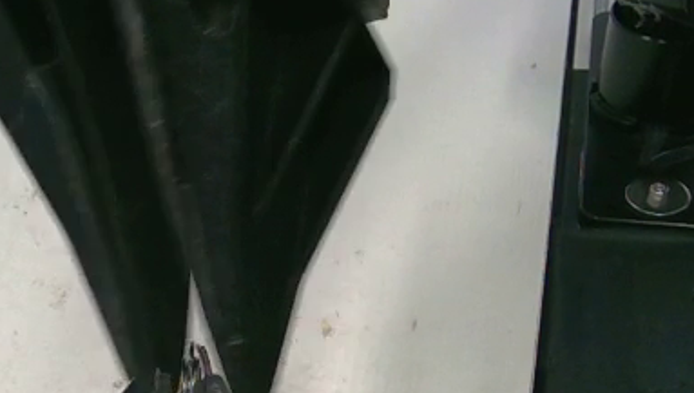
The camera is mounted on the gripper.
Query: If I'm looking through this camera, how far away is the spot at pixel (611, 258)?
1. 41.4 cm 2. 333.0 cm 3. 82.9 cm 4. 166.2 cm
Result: 1.
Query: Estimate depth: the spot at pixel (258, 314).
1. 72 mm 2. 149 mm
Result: 2.
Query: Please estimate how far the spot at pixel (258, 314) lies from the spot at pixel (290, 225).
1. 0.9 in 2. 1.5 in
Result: 1.
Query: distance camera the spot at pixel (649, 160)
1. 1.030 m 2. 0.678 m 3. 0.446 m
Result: 3.
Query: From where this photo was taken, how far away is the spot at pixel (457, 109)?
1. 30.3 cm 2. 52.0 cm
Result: 2.
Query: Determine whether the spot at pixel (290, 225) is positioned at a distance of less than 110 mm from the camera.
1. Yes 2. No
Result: 2.
